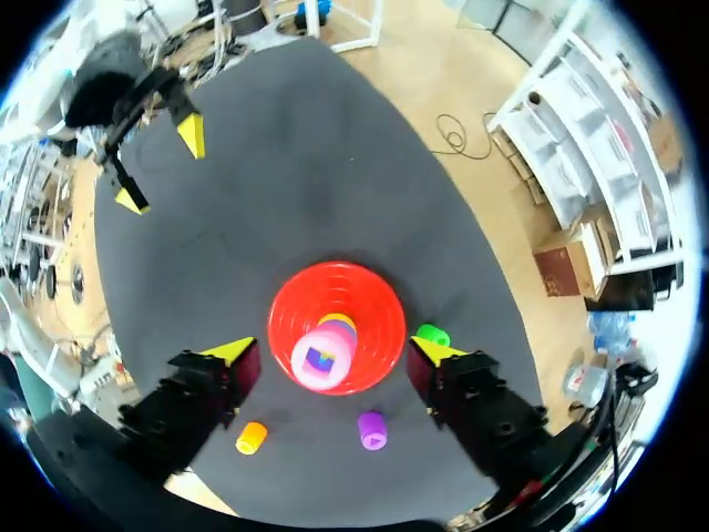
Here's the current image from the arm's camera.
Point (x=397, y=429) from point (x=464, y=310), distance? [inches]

Roughly 7.8 inches.

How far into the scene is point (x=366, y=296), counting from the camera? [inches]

Maybe 10.6 inches.

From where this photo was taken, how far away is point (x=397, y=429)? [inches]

Its depth is about 10.5 inches.

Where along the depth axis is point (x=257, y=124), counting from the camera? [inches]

Approximately 12.6 inches.

